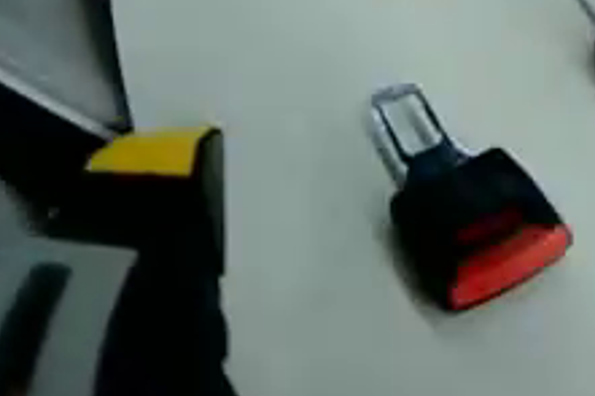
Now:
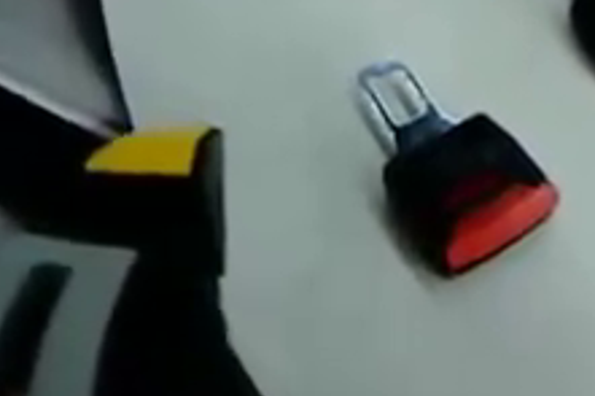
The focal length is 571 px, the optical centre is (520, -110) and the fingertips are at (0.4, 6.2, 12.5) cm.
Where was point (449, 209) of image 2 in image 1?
[458, 246]
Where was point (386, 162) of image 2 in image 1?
[395, 192]
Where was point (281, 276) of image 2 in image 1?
[285, 302]
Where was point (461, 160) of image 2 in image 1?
[474, 194]
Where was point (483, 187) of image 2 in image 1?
[494, 225]
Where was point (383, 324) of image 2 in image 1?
[385, 355]
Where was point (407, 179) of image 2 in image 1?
[416, 211]
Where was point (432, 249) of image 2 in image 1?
[437, 285]
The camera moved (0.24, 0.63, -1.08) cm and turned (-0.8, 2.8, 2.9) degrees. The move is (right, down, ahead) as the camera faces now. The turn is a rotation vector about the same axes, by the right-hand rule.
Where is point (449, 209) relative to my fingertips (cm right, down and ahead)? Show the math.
Match in image 1: (458, 246)
Lens distortion: too large to triangulate
Depth by eye ≈ 16.5 cm
Right of the camera ≈ -2.3 cm
Down from the camera ≈ 10.5 cm
From the fingertips = (right, down, depth) - fingertips = (-2.3, 10.5, 16.5) - (0.4, 6.2, 12.5) = (-2.7, 4.3, 4.0) cm
If I closed now, would that point be between the fingertips? no
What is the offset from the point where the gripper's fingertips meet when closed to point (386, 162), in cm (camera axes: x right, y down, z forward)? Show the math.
Match in image 1: (395, 192)
Lens distortion: too large to triangulate
Depth by eye ≈ 18.3 cm
Right of the camera ≈ -4.8 cm
Down from the camera ≈ 9.7 cm
From the fingertips = (right, down, depth) - fingertips = (-4.8, 9.7, 18.3) - (0.4, 6.2, 12.5) = (-5.2, 3.5, 5.8) cm
If I closed now, would that point be between the fingertips? no
